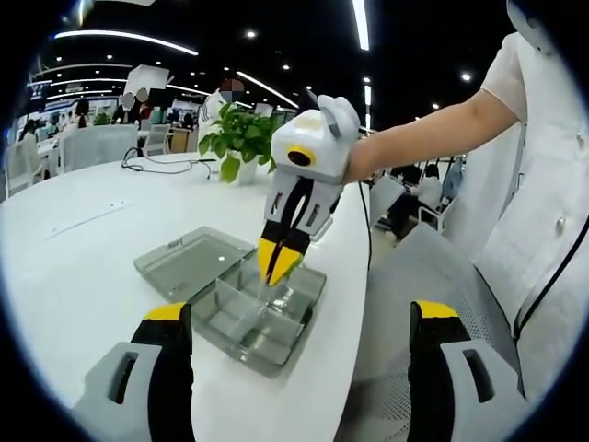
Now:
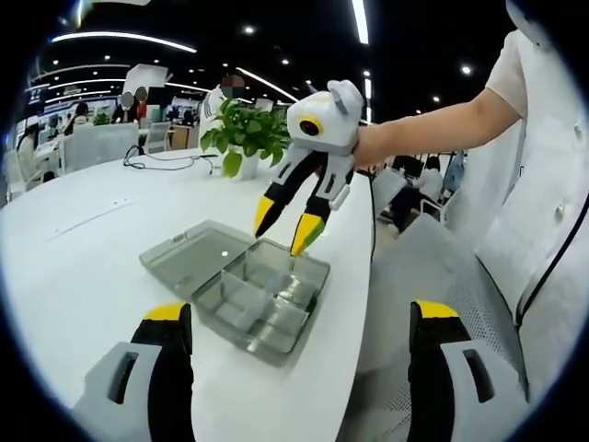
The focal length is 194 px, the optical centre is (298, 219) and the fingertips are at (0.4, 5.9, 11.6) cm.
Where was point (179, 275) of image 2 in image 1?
[173, 282]
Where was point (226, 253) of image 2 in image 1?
[223, 258]
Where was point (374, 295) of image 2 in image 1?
[371, 304]
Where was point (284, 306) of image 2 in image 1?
[279, 316]
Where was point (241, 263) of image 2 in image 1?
[236, 272]
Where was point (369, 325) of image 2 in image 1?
[366, 334]
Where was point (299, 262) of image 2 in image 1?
[295, 272]
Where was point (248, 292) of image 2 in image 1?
[243, 301]
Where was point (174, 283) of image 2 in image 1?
[169, 289]
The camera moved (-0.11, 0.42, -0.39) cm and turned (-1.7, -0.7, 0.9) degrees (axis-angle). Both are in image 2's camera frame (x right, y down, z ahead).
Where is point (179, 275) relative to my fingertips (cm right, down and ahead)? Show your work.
Same point in image 1: (173, 282)
Lens distortion: too large to triangulate
Depth by eye ~ 20.3 cm
Right of the camera ~ -15.1 cm
Down from the camera ~ 7.1 cm
From the fingertips = (right, down, depth) - fingertips = (-15.1, 7.1, 20.3) - (0.4, 5.9, 11.6) = (-15.5, 1.2, 8.7) cm
Would the fingertips close on that exact spot? no
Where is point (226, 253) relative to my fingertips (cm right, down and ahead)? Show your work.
Same point in image 1: (223, 258)
Lens distortion: small
Corrected for the turn = (223, 258) rotated by (1.7, 0.7, -0.9) degrees = (227, 253)
Shift in x = 227 - 226 = 1 px, too small to triangulate
Depth by eye ~ 27.2 cm
Right of the camera ~ -10.7 cm
Down from the camera ~ 5.1 cm
From the fingertips = (right, down, depth) - fingertips = (-10.7, 5.1, 27.2) - (0.4, 5.9, 11.6) = (-11.1, -0.8, 15.6) cm
Would the fingertips close on that exact spot? no
